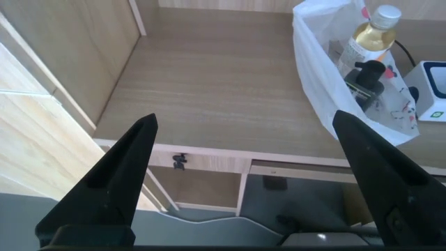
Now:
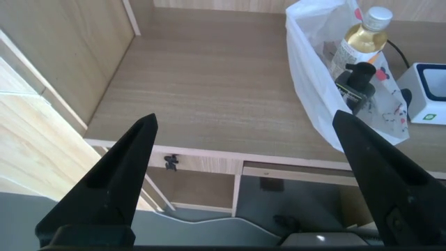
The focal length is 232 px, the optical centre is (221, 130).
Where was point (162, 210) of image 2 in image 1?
[166, 210]
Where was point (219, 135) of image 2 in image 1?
[228, 134]
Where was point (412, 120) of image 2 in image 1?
[420, 118]
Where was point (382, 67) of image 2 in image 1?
[389, 66]
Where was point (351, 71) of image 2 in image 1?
[360, 69]
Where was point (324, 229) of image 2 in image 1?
[326, 228]
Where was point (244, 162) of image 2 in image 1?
[253, 160]
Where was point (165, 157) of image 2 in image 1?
[174, 157]
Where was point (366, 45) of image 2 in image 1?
[374, 43]
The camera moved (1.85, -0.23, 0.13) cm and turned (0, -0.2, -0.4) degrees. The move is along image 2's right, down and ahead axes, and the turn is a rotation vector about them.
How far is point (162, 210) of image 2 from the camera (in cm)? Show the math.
Same point in image 1: (166, 210)
Lens distortion: small
With the camera's turn undone = (166, 210) rotated by (0, 0.2, 0.4) degrees = (166, 210)
Parallax in x = 166 - 162 = 4 px, too small to triangulate
Depth by eye ≈ 101.7 cm
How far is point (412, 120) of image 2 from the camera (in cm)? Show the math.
Same point in image 1: (420, 118)
Lens distortion: small
With the camera's turn undone = (420, 118) rotated by (0, 0.2, 0.4) degrees = (421, 119)
Parallax in x = 421 - 412 = 9 px, too small to triangulate
Depth by eye ≈ 45.2 cm
